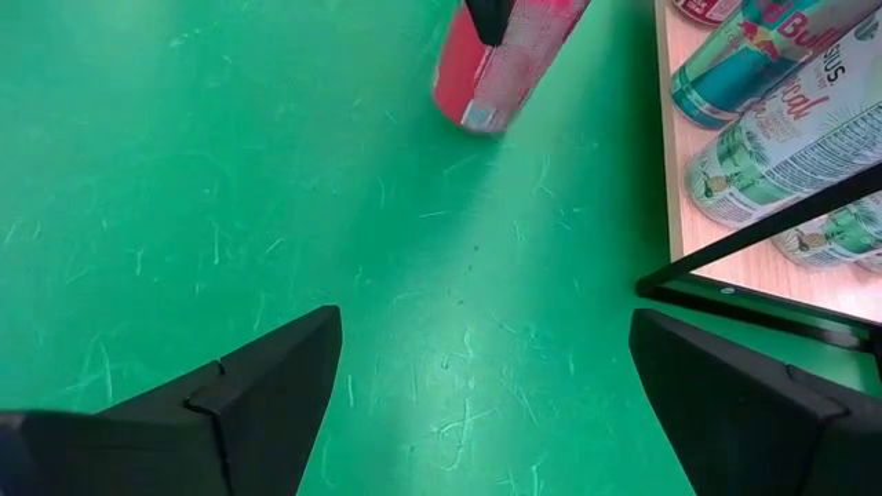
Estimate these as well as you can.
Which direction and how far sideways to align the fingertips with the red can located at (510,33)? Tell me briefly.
24 mm right.
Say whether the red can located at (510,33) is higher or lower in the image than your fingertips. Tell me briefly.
The red can located at (510,33) is higher in the image.
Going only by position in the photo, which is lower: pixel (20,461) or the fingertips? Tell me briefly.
In the photo, pixel (20,461) appears lower than the fingertips.
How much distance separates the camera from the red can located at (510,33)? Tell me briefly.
About 240 mm from the camera.
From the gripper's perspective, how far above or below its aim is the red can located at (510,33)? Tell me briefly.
81 mm up in the tool frame.
